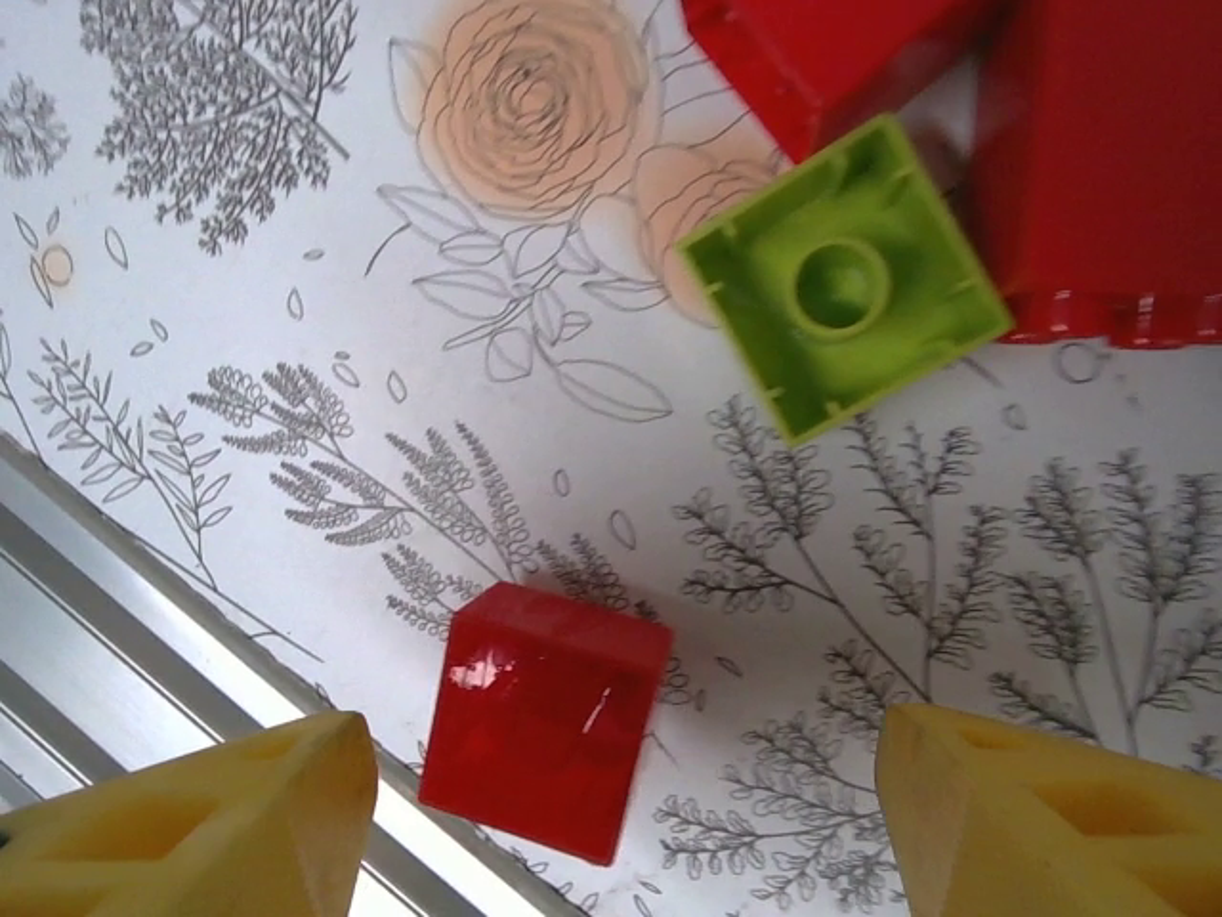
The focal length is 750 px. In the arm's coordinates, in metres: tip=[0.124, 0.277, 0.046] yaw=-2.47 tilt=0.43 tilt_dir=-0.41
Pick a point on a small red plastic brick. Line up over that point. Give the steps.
Small red plastic brick: at (548, 677)
Spot straight below the gripper: (643, 703)
Gap right in the picture ≈ -0.014 m
Gap up in the picture ≈ 0.003 m
Picture right, in the arm's axes = (cos(yaw), sin(yaw)) = (cos(-2.47), sin(-2.47)) = (-0.783, -0.622)
Picture up, in the arm's axes = (-sin(yaw), cos(yaw)) = (0.622, -0.783)
Move = gap right × picture right + gap up × picture up = -0.014 × (-0.783, -0.622) + 0.003 × (0.622, -0.783) = (0.013, 0.006) m
New position = tip + move = (0.124, 0.277) + (0.013, 0.006) = (0.137, 0.283) m
Distance to move = √(0.013² + 0.006²) = 0.014 m
Already lined up (within 0.02 m)? 0.014 < 0.02, so yes
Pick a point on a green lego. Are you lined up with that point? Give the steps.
Green lego: at (846, 285)
Spot straight below the gripper: (643, 703)
Gap right in the picture ≈ 0.028 m
Gap up in the picture ≈ 0.058 m
Picture right, in the arm's axes = (cos(yaw), sin(yaw)) = (cos(-2.47), sin(-2.47)) = (-0.783, -0.622)
Picture up, in the arm's axes = (-sin(yaw), cos(yaw)) = (0.622, -0.783)
Move = gap right × picture right + gap up × picture up = 0.028 × (-0.783, -0.622) + 0.058 × (0.622, -0.783) = (0.014, -0.063) m
New position = tip + move = (0.124, 0.277) + (0.014, -0.063) = (0.138, 0.214) m
Distance to move = √(0.014² + (-0.063)²) = 0.065 m
Lined up (within 0.02 m)? 0.065 ≥ 0.02, so no
